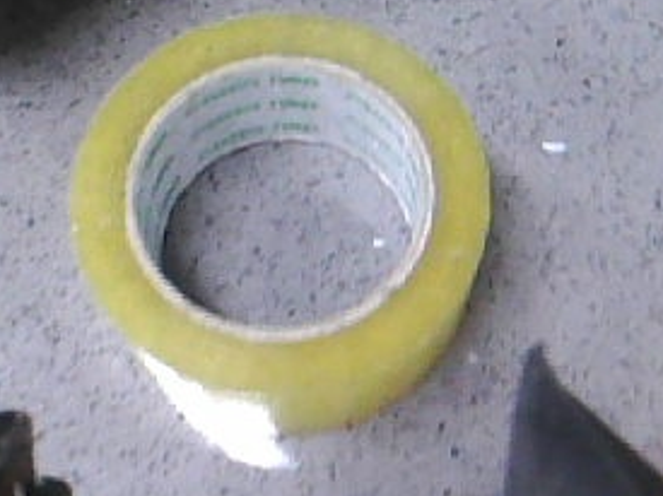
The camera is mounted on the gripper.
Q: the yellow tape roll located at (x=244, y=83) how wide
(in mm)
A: approximately 109 mm
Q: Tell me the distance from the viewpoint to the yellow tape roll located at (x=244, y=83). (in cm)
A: approximately 33.6 cm
